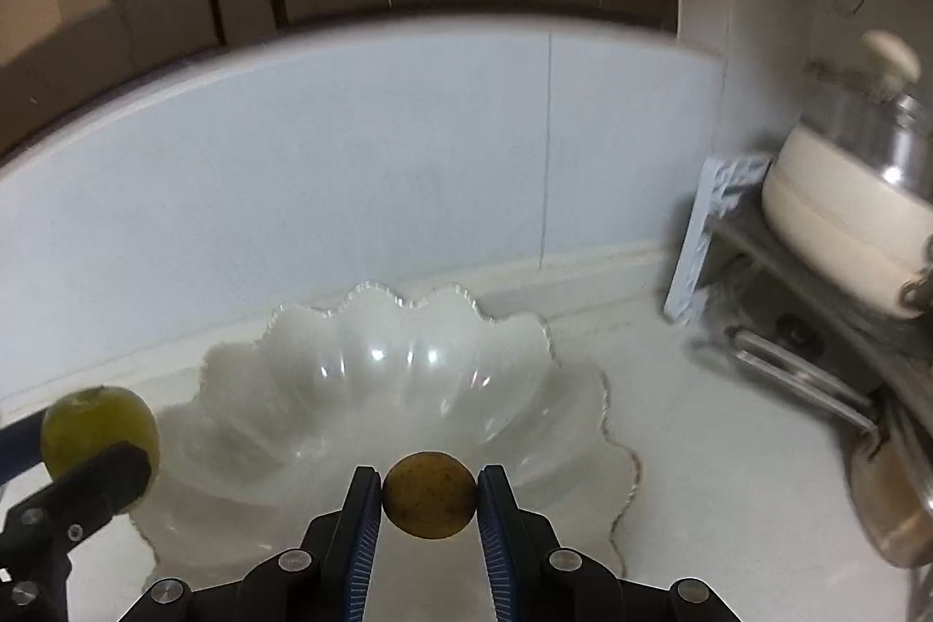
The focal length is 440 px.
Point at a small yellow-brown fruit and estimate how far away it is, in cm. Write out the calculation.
Pixel: (428, 489)
Edges: (429, 451), (429, 538)
Span in the image = 538 - 451 = 87 px
Actual span ≈ 2.5 cm
Distance from the camera = focal length × actual span / span in the image = 440 × 2.5 / 87 = 12.6 cm
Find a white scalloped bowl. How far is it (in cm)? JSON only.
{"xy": [373, 381], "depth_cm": 32.1}
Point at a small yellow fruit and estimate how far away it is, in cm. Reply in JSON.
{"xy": [95, 419], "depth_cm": 11.0}
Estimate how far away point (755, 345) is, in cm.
25.0
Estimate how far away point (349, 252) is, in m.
0.31
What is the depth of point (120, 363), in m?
0.31
